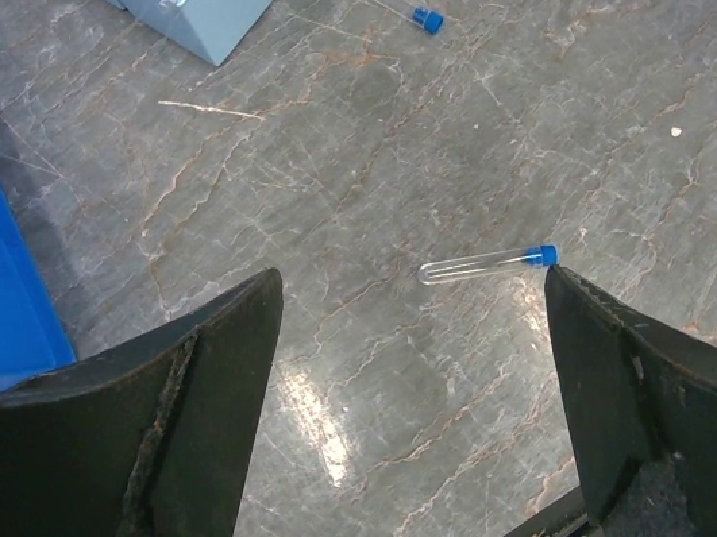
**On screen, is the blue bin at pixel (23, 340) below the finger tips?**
Yes.

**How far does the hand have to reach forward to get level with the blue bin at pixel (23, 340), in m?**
About 0.041 m.

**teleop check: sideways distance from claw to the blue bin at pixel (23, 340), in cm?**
Probably 20.1 cm to the left.

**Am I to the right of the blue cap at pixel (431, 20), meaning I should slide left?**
No.

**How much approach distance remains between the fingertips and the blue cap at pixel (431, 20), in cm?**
I'd say 24.5 cm.

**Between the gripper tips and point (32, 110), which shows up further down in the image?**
In the image, the gripper tips appear further down.

